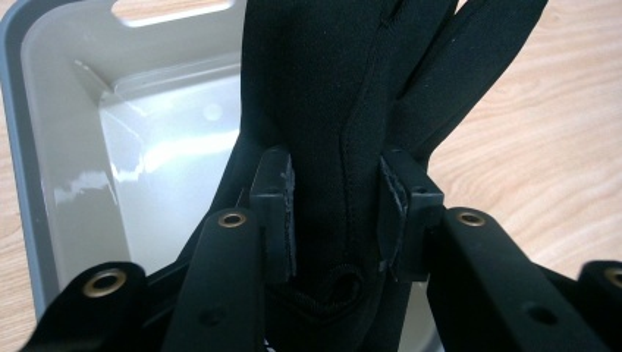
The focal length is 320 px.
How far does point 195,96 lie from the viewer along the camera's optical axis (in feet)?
0.869

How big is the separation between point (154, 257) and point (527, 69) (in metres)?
0.394

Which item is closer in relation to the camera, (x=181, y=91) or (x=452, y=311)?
(x=452, y=311)

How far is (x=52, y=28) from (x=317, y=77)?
206mm

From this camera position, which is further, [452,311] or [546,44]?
[546,44]

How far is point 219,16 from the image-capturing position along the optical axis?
239mm

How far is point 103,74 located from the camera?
0.804ft

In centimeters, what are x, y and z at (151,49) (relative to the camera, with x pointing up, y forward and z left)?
(9.8, 24.4, 12.2)

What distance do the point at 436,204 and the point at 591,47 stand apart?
420 mm

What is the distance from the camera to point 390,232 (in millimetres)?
86

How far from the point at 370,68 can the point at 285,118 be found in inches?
1.09

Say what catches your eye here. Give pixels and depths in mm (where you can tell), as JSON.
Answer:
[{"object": "black glove", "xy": [330, 94], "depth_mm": 88}, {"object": "grey bin", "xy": [44, 138]}]

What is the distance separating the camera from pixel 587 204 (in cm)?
29.6

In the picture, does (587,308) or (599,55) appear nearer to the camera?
(587,308)

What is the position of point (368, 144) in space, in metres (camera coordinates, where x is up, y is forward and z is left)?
(0.009, 0.091, -0.017)

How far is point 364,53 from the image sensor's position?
0.282ft

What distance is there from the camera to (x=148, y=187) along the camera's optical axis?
0.241 meters

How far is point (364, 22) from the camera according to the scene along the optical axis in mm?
85
